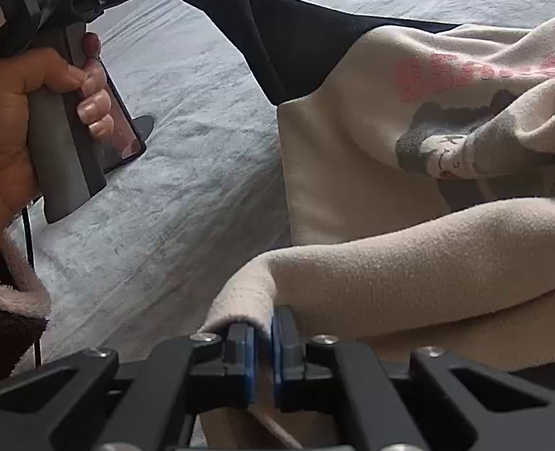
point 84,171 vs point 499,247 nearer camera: point 499,247
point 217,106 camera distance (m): 0.531
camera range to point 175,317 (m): 0.334
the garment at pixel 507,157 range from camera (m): 0.208
